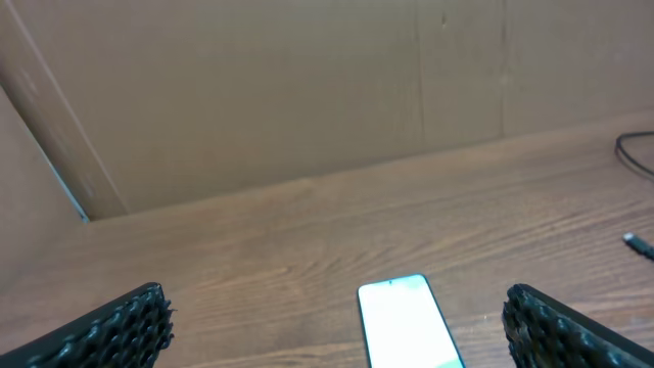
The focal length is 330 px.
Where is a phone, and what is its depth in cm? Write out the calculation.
Location: (410, 341)
Opposite edges: (364, 334), (443, 320)
Span in the image = sqrt((443 - 364)**2 + (334 - 320)**2) = 80 px
True span ~ 7.6 cm
Depth = focal length * true span / span in the image = 330 * 7.6 / 80 = 31.4 cm
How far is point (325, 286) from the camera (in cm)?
38.8
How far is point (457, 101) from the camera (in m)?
0.606
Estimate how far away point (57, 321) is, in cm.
43.6
